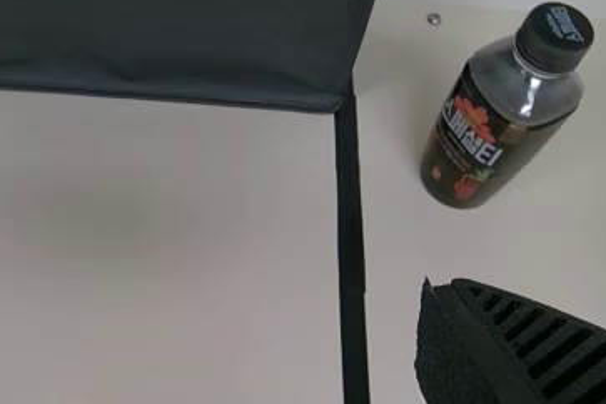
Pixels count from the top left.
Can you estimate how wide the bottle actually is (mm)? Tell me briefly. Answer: About 70mm across.
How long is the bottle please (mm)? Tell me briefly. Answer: Best guess, 163mm.
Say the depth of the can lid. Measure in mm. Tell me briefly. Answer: About 367mm.
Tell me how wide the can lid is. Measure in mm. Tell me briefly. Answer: Somewhere near 38mm.
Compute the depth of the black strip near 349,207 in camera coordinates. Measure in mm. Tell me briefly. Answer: 501mm or so.
